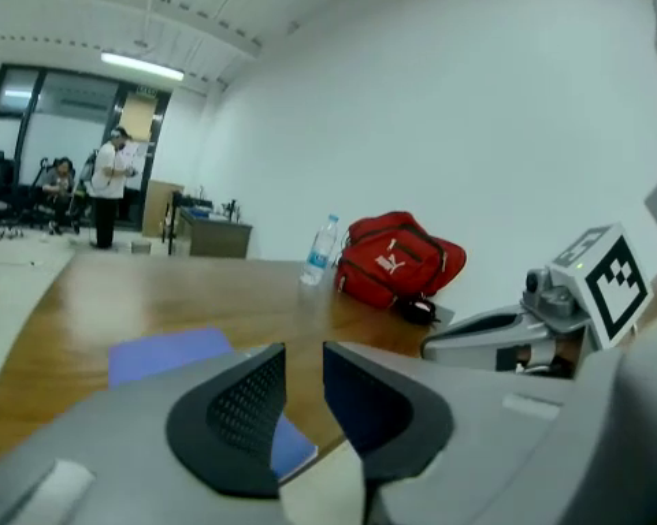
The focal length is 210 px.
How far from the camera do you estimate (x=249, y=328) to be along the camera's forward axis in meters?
0.32

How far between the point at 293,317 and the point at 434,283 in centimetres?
41.8

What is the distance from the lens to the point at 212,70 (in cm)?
210.4

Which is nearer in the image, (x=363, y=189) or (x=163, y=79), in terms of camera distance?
(x=363, y=189)

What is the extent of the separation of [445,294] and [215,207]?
92.18 inches

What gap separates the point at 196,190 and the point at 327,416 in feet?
11.01

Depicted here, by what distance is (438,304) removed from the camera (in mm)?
744

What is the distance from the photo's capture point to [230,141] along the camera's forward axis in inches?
76.74

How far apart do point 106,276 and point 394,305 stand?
2.362 ft

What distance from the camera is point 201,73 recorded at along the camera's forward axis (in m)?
2.15

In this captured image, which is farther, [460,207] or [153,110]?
[153,110]

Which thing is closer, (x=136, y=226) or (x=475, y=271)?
(x=475, y=271)

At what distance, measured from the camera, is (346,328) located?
0.42 m

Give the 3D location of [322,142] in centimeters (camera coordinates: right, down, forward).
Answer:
(-2.1, -70.4, 110.5)

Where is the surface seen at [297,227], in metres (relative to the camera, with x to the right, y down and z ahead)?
(-0.186, -0.214, 1.237)

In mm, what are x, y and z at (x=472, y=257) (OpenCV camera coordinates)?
(505, -10, 665)

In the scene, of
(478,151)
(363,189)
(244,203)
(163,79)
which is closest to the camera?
(478,151)

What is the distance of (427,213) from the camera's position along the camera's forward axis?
765 mm

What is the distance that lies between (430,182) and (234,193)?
5.603 ft

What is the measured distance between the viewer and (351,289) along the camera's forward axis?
0.61m

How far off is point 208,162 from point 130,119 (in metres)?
1.81

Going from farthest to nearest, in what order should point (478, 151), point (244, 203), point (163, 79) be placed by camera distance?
point (163, 79)
point (244, 203)
point (478, 151)

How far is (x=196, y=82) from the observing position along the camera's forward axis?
2.31m
